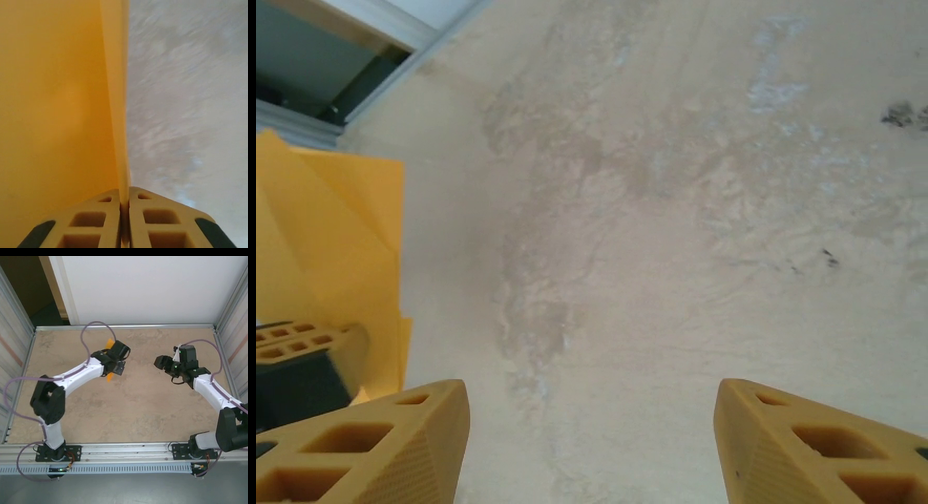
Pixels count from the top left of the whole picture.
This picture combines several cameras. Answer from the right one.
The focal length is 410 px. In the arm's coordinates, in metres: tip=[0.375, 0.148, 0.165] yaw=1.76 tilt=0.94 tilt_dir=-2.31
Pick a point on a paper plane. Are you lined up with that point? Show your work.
Paper plane: at (330, 241)
Where the gripper would land if lowered vertically: (788, 370)
Offset right in the picture ≈ -0.200 m
Offset up in the picture ≈ 0.071 m
Picture right, in the arm's axes = (cos(yaw), sin(yaw)) = (cos(1.76), sin(1.76)) = (-0.188, 0.982)
Picture up, in the arm's axes = (-sin(yaw), cos(yaw)) = (-0.982, -0.188)
Move = offset right · picture right + offset up · picture up = -0.200 · (-0.188, 0.982) + 0.071 · (-0.982, -0.188) = (-0.032, -0.210) m
New position = tip + move = (0.375, 0.148) + (-0.032, -0.210) = (0.343, -0.062) m
Length of the move = √((-0.032)² + (-0.210)²) = 0.212 m
Lined up (within 0.02 m)? 0.212 ≥ 0.02, so no
